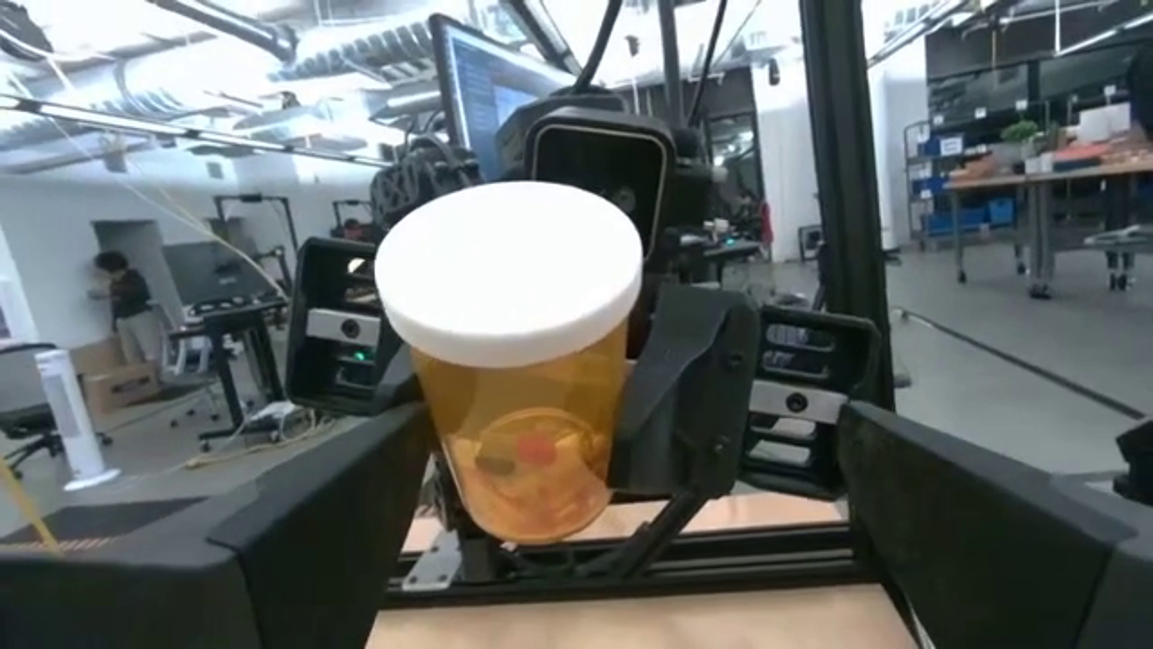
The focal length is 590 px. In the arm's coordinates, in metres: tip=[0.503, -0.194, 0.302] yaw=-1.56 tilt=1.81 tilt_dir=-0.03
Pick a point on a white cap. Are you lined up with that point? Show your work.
White cap: pixel (510, 260)
Going straight down, the gripper lands at: (635, 431)
Gap right in the image ~ -0.018 m
Gap up in the image ~ -0.006 m, after correcting for the viewing angle (in raw pixels, the point is above the landing spot)
Image right, in the arm's axes = (cos(yaw), sin(yaw)) = (cos(-1.56), sin(-1.56)) = (0.011, -1.000)
Image up, in the arm's axes = (-sin(yaw), cos(yaw)) = (1.000, 0.011)
Move = gap right * image right + gap up * image up = -0.018 * (0.011, -1.000) + (-0.006) * (1.000, 0.011) = (-0.006, 0.018) m
New position = tip + move = (0.503, -0.194) + (-0.006, 0.018) = (0.497, -0.176) m
Distance to move = sqrt((-0.006)**2 + 0.018**2) = 0.019 m
Lined up (within 0.02 m)? 0.019 < 0.02, so yes
